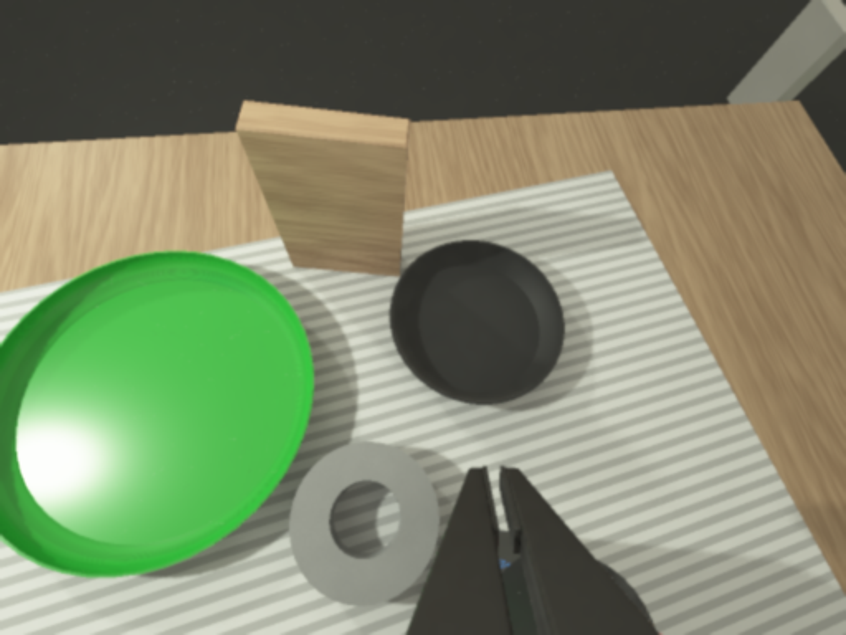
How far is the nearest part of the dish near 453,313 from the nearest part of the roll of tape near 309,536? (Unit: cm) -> 3.3 cm
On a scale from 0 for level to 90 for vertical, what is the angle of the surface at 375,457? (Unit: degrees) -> 0 degrees
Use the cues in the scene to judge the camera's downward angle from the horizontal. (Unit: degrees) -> 68 degrees
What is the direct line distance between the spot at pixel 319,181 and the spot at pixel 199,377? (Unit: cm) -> 12.2 cm
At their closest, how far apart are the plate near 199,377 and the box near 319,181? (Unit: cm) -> 2.0 cm
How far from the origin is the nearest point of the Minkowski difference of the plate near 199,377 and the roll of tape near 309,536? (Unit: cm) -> 0.9 cm
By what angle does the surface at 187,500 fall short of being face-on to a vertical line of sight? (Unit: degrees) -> 0 degrees
